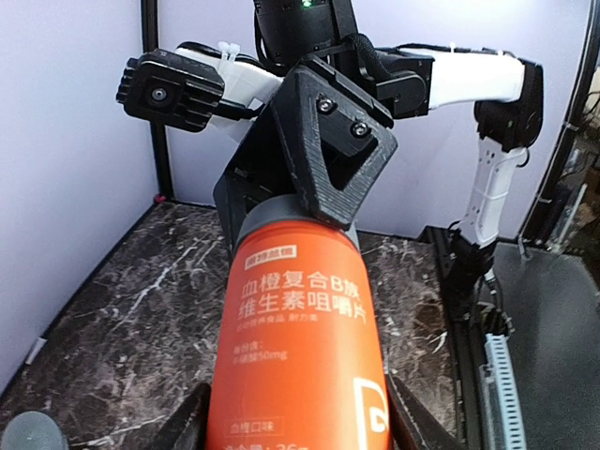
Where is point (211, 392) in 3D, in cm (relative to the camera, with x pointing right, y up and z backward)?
(-2.3, -4.8, -8.3)

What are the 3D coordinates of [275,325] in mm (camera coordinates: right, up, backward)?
(-5, -27, -86)

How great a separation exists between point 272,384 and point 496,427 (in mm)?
511

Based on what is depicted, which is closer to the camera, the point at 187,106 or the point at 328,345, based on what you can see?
the point at 328,345

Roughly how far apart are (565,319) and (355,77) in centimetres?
72.4

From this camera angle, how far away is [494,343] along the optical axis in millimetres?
492

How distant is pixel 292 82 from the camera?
13.8 centimetres

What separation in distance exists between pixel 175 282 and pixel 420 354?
47.0 cm

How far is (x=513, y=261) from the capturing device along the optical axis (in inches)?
27.06

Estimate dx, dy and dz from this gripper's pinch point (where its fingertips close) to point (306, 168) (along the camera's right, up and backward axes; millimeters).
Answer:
(3, 75, -24)

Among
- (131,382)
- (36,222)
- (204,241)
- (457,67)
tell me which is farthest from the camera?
(204,241)

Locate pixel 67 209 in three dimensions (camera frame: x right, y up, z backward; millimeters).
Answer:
(-439, 33, -524)

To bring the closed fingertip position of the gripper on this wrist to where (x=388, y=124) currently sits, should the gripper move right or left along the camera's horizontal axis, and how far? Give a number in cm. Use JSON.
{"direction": "right", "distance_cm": 5.3}

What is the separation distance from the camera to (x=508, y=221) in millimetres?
731

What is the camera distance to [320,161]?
0.392 ft

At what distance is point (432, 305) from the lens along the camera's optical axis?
578 mm

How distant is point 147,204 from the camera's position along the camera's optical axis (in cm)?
81.6

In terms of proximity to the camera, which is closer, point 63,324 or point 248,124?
point 248,124

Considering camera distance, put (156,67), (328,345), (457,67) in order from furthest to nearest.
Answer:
(457,67) > (156,67) > (328,345)

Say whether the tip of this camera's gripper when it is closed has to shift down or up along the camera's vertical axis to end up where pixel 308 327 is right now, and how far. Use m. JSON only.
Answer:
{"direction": "up", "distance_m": 0.027}

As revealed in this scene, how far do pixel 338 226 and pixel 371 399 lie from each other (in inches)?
2.36

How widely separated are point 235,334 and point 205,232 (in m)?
0.664

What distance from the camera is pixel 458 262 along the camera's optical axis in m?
0.559

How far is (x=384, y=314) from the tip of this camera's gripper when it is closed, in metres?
0.508

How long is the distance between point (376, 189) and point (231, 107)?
0.645 m

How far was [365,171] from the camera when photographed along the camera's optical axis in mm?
134
